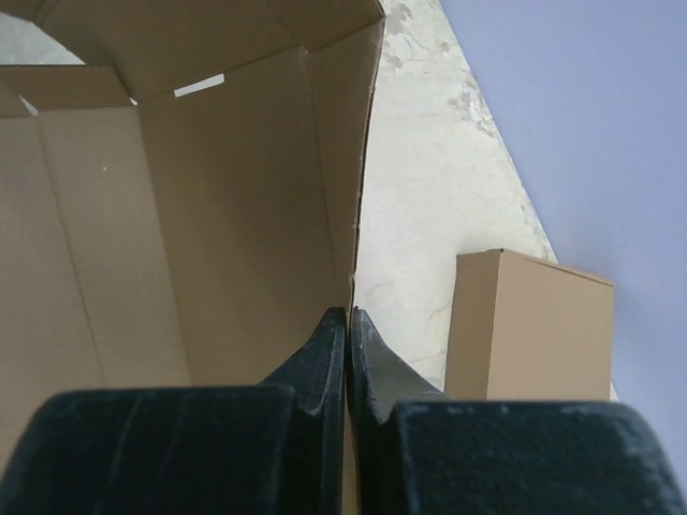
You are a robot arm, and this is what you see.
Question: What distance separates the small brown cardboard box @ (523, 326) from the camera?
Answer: around 43.3 centimeters

